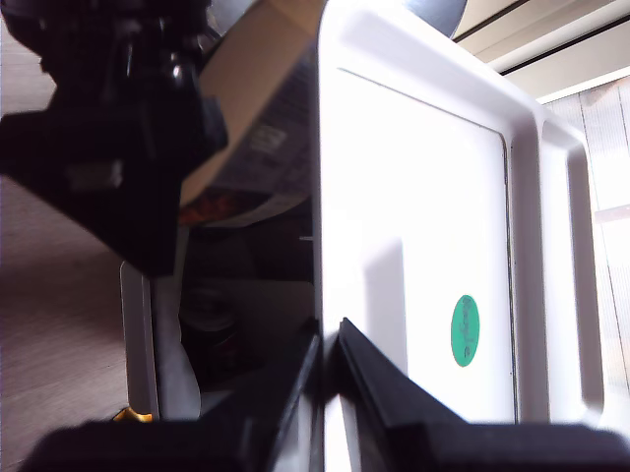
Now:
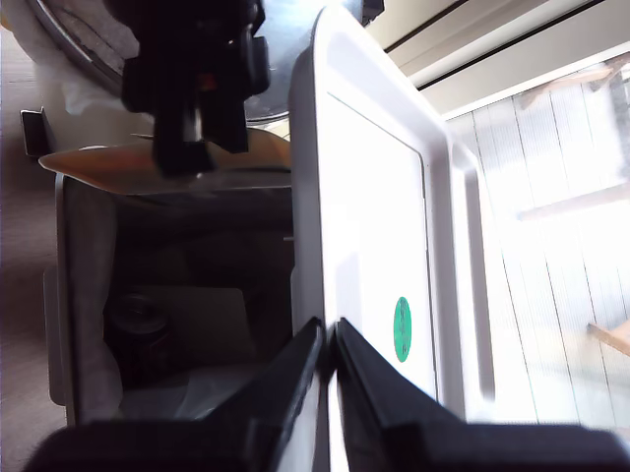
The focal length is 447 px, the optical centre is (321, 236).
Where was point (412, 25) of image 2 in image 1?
[505, 1]
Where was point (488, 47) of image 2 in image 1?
[598, 23]
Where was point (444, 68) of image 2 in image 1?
[541, 48]
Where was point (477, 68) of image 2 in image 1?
[582, 47]
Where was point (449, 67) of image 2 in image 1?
[547, 47]
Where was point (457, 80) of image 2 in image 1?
[555, 60]
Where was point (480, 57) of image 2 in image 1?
[586, 35]
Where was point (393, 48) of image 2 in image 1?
[479, 29]
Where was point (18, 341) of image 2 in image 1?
[73, 334]
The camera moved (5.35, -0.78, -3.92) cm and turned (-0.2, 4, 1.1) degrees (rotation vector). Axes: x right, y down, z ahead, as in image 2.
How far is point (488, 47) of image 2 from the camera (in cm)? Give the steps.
In image 1: (598, 23)
Lens distortion: small
Without the rotation = (598, 23) rotated by (0.2, -4, -1.1) degrees = (553, 25)
Shift in x = 553 - 488 = 65 px
Pixels from centre = 553 - 321 = 232 px
Depth = (focal length * move right - pixels from centre * move ahead) / shift = (447 * 5.35 - 232 * (-3.92)) / 65 = (2391.45 - (-909.44)) / 65 = 3300.89 / 65 = 50.8 cm
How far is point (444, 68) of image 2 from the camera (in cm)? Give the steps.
In image 1: (541, 48)
Lens distortion: small
Without the rotation = (541, 48) rotated by (0.2, -4, -1.1) degrees = (500, 48)
Shift in x = 500 - 444 = 56 px
Pixels from centre = 500 - 321 = 179 px
Depth = (focal length * move right - pixels from centre * move ahead) / shift = (447 * 5.35 - 179 * (-3.92)) / 56 = (2391.45 - (-701.68)) / 56 = 3093.13 / 56 = 55.2 cm
